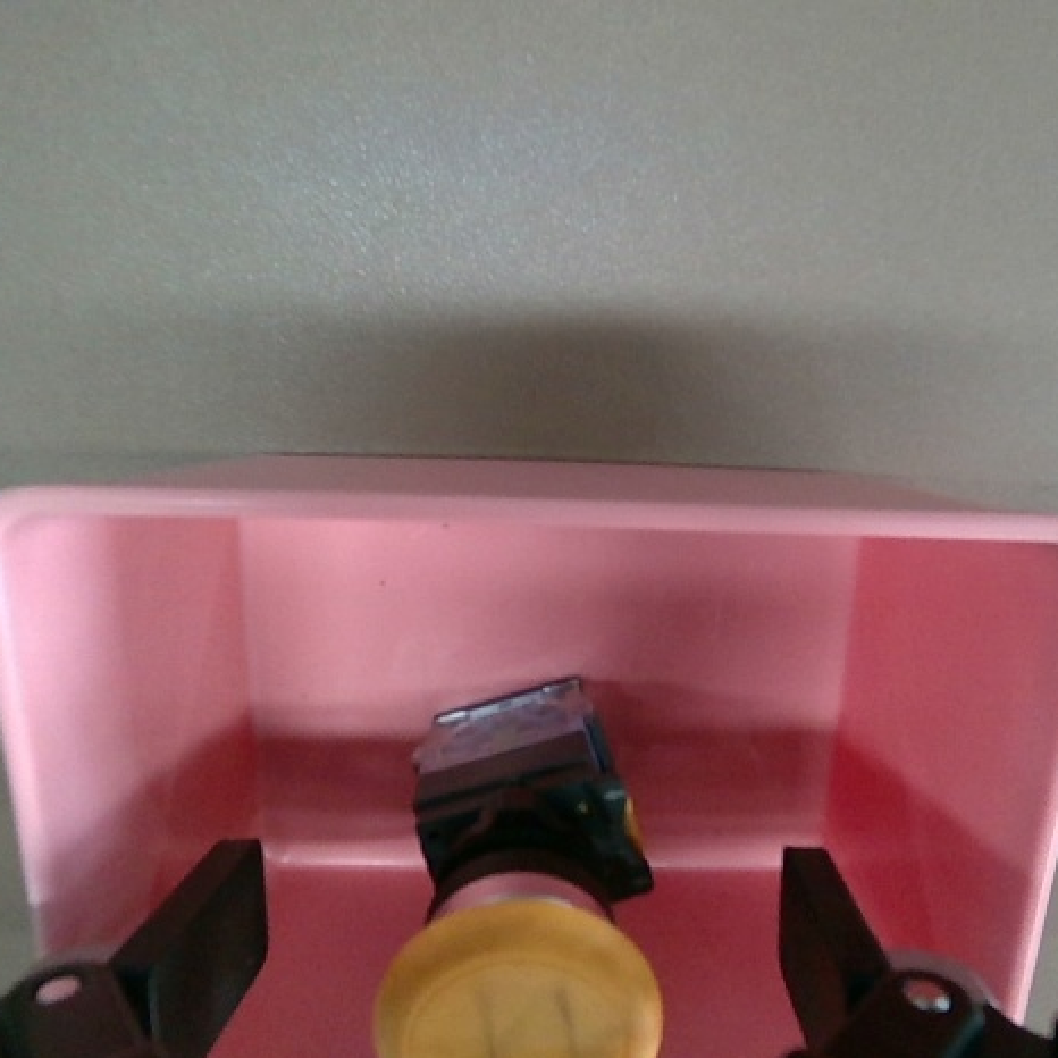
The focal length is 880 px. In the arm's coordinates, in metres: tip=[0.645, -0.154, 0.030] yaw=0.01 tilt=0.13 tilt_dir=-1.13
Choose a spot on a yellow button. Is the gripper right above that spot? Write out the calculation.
Yellow button: at (521, 1018)
Where the gripper would land: (531, 781)
Offset right in the image ≈ -0.001 m
Offset up in the image ≈ 0.012 m (measured parallel to the ground, though from here the point appears below the landing spot)
Image right, in the arm's axes = (cos(yaw), sin(yaw)) = (cos(0.01), sin(0.01)) = (1.000, 0.010)
Image up, in the arm's axes = (-sin(yaw), cos(yaw)) = (-0.010, 1.000)
Move = offset right × image right + offset up × image up = -0.001 × (1.000, 0.010) + 0.012 × (-0.010, 1.000) = (-0.001, 0.012) m
Target = tip + move = (0.645, -0.154) + (-0.001, 0.012) = (0.644, -0.142) m
Length of the move = √((-0.001)² + 0.012²) = 0.012 m
Lined up (within 0.02 m)? 0.012 < 0.02, so yes
